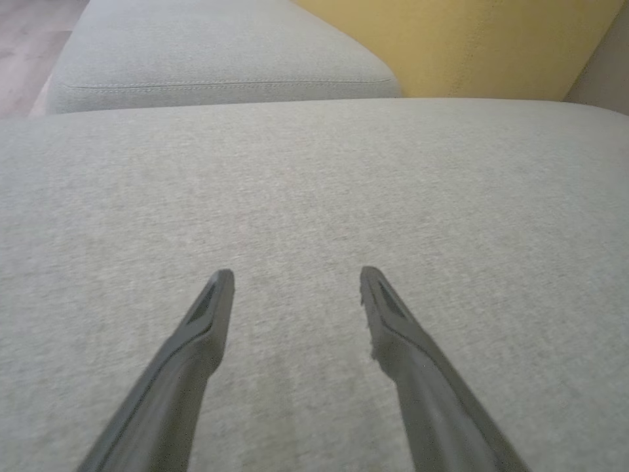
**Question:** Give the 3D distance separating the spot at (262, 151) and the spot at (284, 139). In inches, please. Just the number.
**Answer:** 1.1

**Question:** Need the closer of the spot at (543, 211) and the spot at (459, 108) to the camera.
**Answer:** spot at (543, 211)

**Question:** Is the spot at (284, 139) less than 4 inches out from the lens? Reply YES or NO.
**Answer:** NO

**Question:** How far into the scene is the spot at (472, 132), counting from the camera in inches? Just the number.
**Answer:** 11.4

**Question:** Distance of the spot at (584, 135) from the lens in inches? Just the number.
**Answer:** 13.2

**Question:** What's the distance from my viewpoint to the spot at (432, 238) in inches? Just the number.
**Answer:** 6.8

